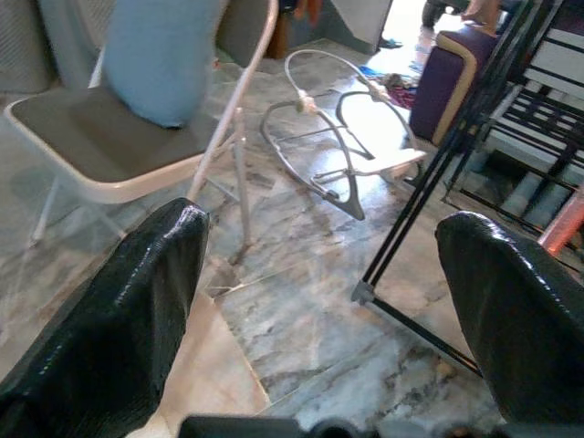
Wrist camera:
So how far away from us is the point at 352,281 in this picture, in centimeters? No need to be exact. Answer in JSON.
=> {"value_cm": 107}
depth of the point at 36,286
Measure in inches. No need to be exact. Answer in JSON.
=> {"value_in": 35}
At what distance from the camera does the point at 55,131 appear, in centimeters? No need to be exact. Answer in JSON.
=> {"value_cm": 71}
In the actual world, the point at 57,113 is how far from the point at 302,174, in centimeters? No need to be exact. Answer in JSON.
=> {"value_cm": 83}
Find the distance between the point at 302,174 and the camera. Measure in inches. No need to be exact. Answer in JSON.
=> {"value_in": 56}
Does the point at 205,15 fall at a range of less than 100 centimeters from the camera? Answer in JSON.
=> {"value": true}
